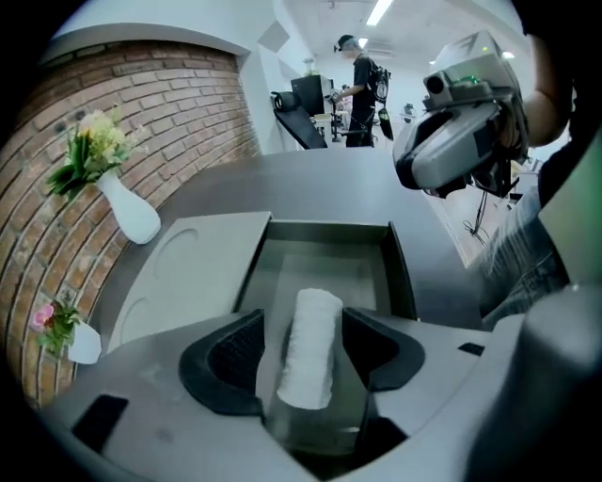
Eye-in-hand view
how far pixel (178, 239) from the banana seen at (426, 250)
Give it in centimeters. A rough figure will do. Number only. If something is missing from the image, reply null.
null

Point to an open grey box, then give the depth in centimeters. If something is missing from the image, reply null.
(324, 232), 17 centimeters

